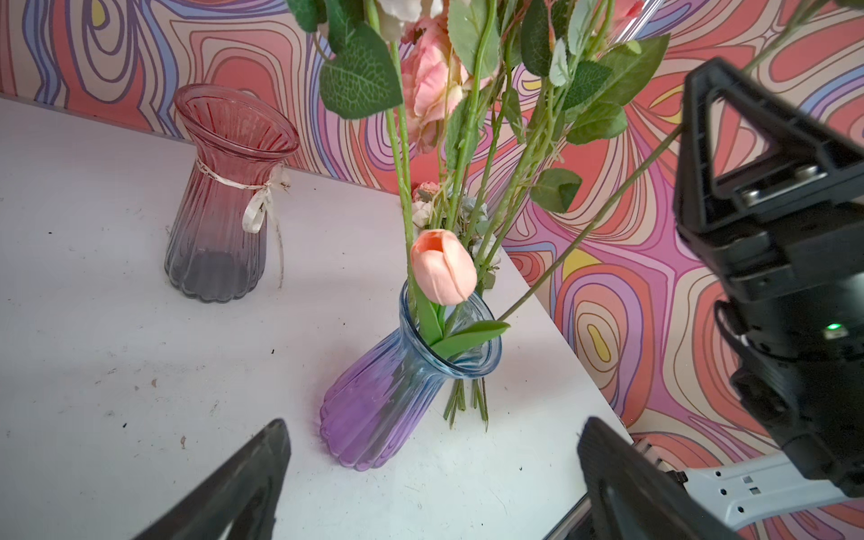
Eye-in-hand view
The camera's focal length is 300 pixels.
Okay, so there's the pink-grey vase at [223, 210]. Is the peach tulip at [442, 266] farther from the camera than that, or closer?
Closer.

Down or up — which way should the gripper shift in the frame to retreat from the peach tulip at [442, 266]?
Down.

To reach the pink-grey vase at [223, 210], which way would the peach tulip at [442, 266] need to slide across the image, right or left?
Left.

